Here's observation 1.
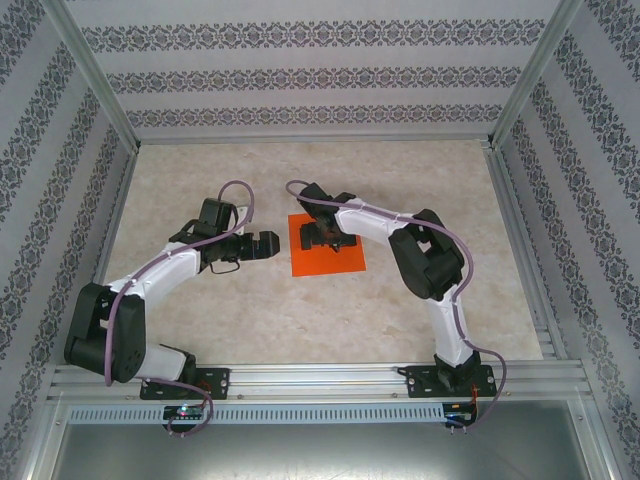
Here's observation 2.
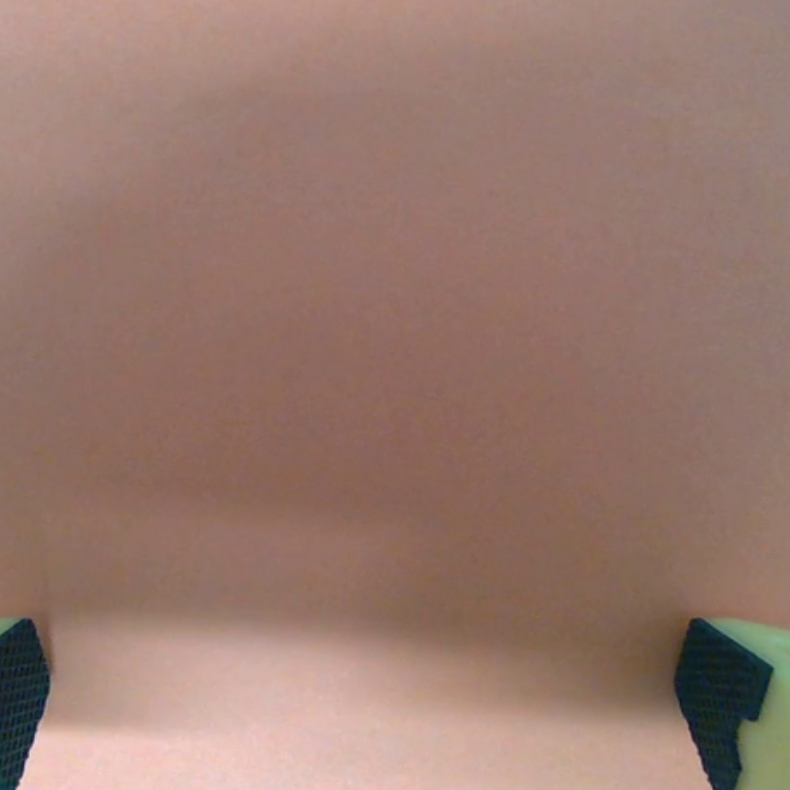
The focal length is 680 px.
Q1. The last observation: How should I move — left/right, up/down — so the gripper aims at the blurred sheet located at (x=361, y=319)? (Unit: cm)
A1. 0.0 centimeters left, 4.3 centimeters up.

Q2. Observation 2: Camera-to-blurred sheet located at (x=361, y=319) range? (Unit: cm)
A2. 8.7 centimeters.

